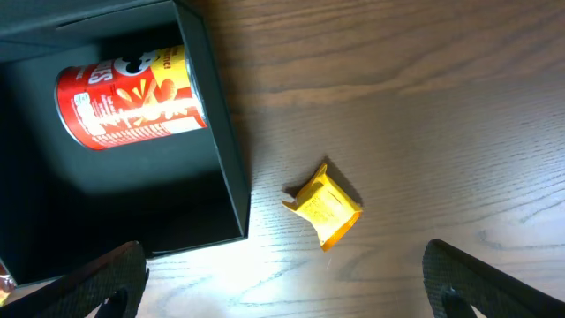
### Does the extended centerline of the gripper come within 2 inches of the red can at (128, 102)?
No

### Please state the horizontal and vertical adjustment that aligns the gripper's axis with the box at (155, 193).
The in-plane displacement from the gripper axis to the box at (155, 193) amounts to 131 millimetres left and 87 millimetres down.

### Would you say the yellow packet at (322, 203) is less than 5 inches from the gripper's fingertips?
No

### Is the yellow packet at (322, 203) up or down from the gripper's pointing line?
To aim directly at the yellow packet at (322, 203), the end effector must shift, in its own frame, down.

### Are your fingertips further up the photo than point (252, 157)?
No.

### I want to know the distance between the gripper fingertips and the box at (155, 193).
From the fingertips, the distance to the box at (155, 193) comes to 242 millimetres.

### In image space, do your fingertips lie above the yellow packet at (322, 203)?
No.

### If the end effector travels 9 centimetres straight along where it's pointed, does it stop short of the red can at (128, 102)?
Yes

